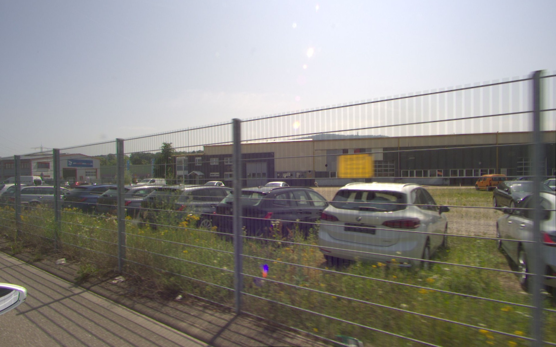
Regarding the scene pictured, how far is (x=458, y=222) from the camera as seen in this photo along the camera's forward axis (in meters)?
10.8

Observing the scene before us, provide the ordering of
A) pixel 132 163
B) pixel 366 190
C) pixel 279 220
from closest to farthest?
1. pixel 366 190
2. pixel 132 163
3. pixel 279 220

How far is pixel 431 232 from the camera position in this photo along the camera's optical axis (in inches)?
189

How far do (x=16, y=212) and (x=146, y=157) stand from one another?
6.05 m

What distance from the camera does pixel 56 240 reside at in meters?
5.89

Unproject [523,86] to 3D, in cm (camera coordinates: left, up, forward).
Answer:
(-155, 56, 180)

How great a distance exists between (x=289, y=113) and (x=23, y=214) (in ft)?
26.1

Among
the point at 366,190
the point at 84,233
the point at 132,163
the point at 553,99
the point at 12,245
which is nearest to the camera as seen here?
the point at 553,99

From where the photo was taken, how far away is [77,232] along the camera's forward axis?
5.90 meters

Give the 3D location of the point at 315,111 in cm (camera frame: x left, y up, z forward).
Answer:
(-33, 59, 257)

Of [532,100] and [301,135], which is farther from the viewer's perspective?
[301,135]

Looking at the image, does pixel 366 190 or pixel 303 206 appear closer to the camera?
pixel 366 190

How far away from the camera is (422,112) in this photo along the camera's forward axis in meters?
2.10

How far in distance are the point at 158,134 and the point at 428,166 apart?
52.8 metres

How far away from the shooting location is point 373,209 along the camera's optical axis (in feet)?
15.2

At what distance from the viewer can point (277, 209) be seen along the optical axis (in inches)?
110

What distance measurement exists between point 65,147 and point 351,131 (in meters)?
5.74

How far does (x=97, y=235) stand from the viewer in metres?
5.77

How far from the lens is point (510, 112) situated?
71.6 inches

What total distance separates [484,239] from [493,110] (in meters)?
7.27

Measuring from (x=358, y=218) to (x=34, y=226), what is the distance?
7.47 metres

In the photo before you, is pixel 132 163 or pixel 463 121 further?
pixel 132 163

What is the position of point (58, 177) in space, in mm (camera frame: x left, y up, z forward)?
(4554, 28, 5883)
